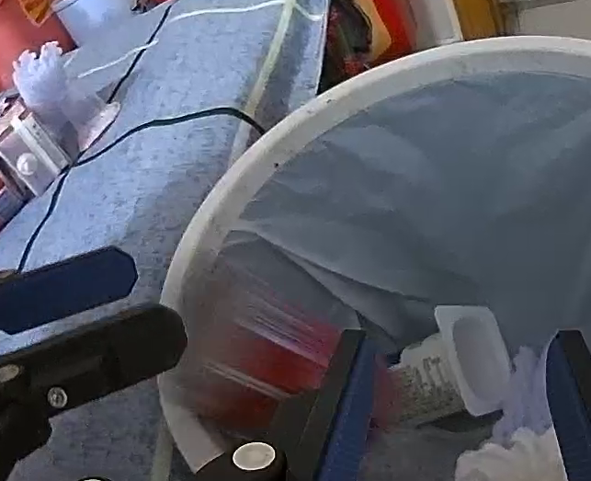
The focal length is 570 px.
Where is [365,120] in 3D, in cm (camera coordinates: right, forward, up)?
(3.6, 29.1, 6.2)

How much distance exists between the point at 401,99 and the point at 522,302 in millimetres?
137

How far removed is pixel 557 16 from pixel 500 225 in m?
1.110

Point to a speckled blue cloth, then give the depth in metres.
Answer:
(167, 178), 0.308 metres

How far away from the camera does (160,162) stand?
323 millimetres

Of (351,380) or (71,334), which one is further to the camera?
(71,334)

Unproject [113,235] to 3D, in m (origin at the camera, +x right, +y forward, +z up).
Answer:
(-0.099, 0.294, 0.001)

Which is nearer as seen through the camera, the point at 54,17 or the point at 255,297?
the point at 255,297

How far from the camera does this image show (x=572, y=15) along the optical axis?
3.720ft

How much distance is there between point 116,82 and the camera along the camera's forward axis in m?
0.472

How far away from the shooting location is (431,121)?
28.9 centimetres

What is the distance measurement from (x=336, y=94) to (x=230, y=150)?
0.070 m

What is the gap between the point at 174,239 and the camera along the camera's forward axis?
27.2 cm

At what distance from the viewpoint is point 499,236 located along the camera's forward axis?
0.303m

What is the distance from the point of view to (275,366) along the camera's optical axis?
0.845 feet

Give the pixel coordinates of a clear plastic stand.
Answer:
[48, 91]

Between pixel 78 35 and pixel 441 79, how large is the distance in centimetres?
92.6

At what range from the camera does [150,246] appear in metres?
0.273

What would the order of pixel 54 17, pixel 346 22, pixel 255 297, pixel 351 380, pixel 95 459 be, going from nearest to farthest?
1. pixel 351 380
2. pixel 95 459
3. pixel 255 297
4. pixel 346 22
5. pixel 54 17
